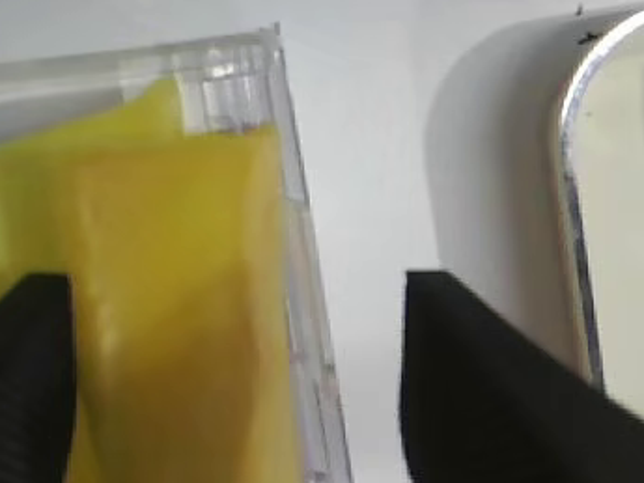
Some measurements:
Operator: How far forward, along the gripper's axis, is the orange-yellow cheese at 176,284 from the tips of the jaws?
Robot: I'd say 0.007 m.
